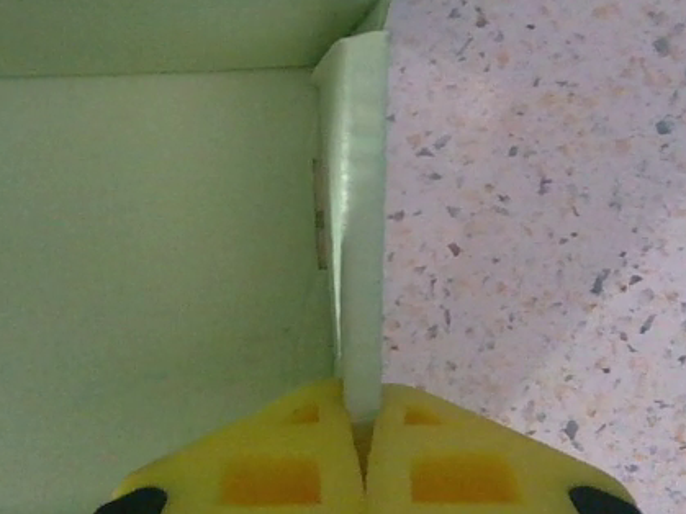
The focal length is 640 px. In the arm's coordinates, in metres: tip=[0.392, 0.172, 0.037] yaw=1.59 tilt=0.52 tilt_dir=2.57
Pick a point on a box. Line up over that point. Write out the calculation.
Box: pixel (13, 51)
Spot straight below the gripper: (316, 358)
Gap right in the picture ≈ -0.050 m
Gap up in the picture ≈ 0.055 m
Picture right, in the arm's axes = (cos(yaw), sin(yaw)) = (cos(1.59), sin(1.59)) = (-0.019, 1.000)
Picture up, in the arm's axes = (-sin(yaw), cos(yaw)) = (-1.000, -0.019)
Move = gap right × picture right + gap up × picture up = -0.050 × (-0.019, 1.000) + 0.055 × (-1.000, -0.019) = (-0.054, -0.051) m
Goal = tip + move = (0.392, 0.172) + (-0.054, -0.051) = (0.338, 0.121) m
Distance to move = √((-0.054)² + (-0.051)²) = 0.074 m
Lined up to begin with (within 0.02 m)? 0.074 ≥ 0.02, so no
